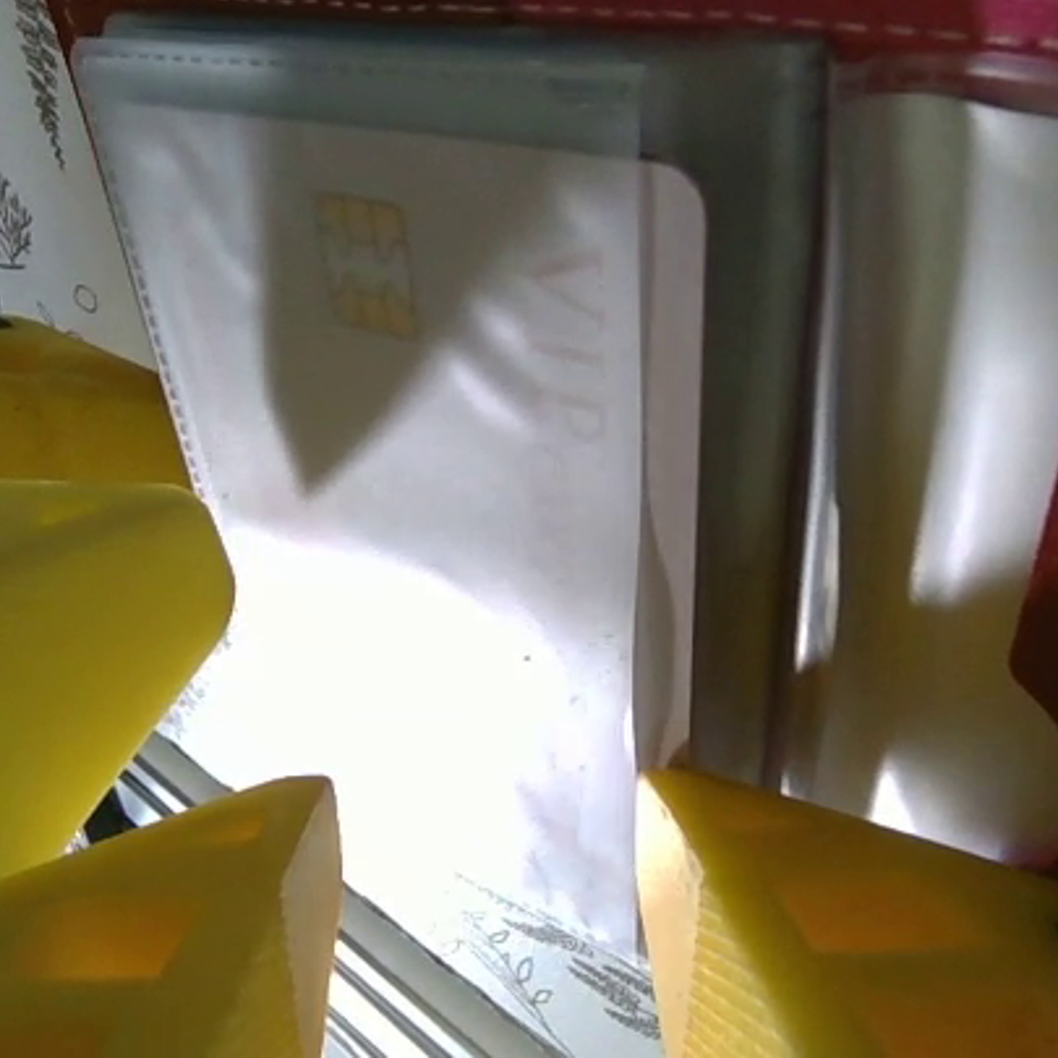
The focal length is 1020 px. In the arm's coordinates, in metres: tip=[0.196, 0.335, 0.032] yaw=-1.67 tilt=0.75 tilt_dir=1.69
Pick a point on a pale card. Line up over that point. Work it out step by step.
Pale card: pixel (421, 487)
Spot straight below the gripper: (561, 751)
Gap right in the picture ≈ -0.014 m
Gap up in the picture ≈ 0.027 m
Picture right, in the arm's axes = (cos(yaw), sin(yaw)) = (cos(-1.67), sin(-1.67)) = (-0.099, -0.995)
Picture up, in the arm's axes = (-sin(yaw), cos(yaw)) = (0.995, -0.099)
Move = gap right * picture right + gap up * picture up = -0.014 * (-0.099, -0.995) + 0.027 * (0.995, -0.099) = (0.028, 0.011) m
Target = tip + move = (0.196, 0.335) + (0.028, 0.011) = (0.224, 0.346) m
Distance to move = sqrt(0.028^2 + 0.011^2) = 0.030 m
Lined up already (within 0.02 m)? 0.030 >= 0.02, so no
